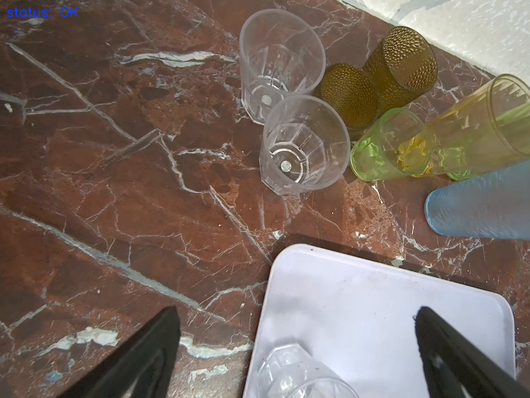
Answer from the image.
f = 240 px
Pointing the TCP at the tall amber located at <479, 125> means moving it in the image up.
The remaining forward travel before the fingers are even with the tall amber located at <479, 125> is 17 centimetres.
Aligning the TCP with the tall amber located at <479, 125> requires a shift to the right.
